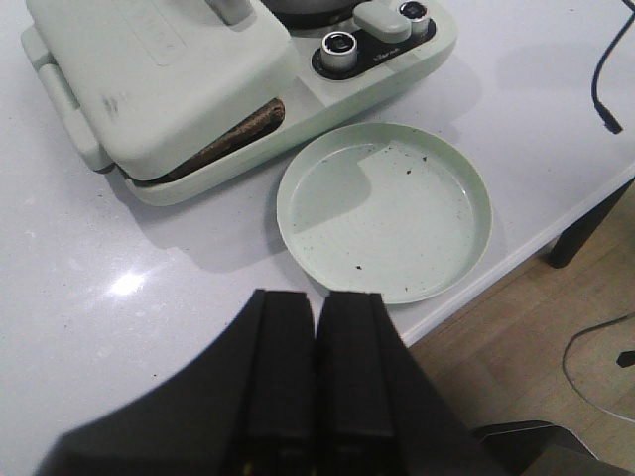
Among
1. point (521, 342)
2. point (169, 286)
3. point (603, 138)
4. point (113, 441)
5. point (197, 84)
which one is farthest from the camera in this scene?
point (521, 342)

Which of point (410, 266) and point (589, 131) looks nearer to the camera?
point (410, 266)

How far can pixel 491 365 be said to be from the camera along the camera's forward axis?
3.710 ft

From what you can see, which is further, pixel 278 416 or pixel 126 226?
pixel 126 226

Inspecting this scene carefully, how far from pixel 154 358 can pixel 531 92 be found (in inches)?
17.36

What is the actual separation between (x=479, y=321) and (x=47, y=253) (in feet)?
3.319

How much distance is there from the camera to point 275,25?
14.20 inches

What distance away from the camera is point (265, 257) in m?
0.417

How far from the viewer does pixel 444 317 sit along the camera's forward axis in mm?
390

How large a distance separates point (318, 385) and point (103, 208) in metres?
0.405

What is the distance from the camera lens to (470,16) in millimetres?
572

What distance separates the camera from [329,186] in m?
0.446

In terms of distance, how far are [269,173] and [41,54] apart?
0.221m

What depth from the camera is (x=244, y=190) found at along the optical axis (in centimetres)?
45.1

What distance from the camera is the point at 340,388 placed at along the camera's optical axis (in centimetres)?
8.0

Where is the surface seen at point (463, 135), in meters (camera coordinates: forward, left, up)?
(0.482, -0.144, 0.080)

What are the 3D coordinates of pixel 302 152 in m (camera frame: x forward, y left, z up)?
(0.445, 0.015, 0.059)

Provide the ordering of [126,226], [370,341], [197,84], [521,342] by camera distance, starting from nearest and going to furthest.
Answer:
[370,341] → [197,84] → [126,226] → [521,342]

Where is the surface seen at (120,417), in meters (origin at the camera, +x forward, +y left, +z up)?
(0.069, 0.028, -0.028)

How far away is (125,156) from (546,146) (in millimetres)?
379

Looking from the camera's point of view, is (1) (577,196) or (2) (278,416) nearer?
(2) (278,416)

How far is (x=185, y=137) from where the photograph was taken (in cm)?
35.6

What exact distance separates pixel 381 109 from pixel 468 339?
32.64 inches
